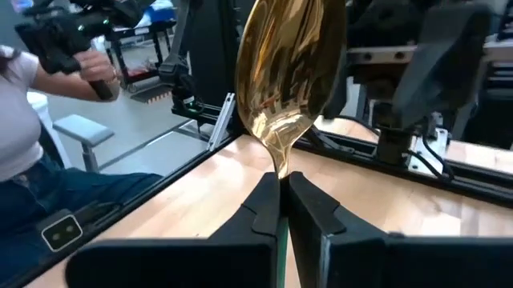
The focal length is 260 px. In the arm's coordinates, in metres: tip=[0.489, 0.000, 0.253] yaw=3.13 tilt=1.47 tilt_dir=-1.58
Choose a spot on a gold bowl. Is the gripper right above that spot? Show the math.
Gold bowl: pixel (292, 65)
Spot straight below the gripper: (281, 187)
Error right in the image ≈ 0.004 m
Error up in the image ≈ 0.006 m
Image right, in the arm's axes = (cos(yaw), sin(yaw)) = (cos(3.13), sin(3.13)) = (-1.000, 0.012)
Image up, in the arm's axes = (-sin(yaw), cos(yaw)) = (-0.012, -1.000)
Move = error right × image right + error up × image up = 0.004 × (-1.000, 0.012) + 0.006 × (-0.012, -1.000) = (-0.004, -0.006) m
New position = tip + move = (0.489, 0.000) + (-0.004, -0.006) = (0.485, -0.006) m
Length of the move = √((-0.004)² + (-0.006)²) = 0.007 m
Lined up (within 0.02 m)? 0.007 < 0.02, so yes
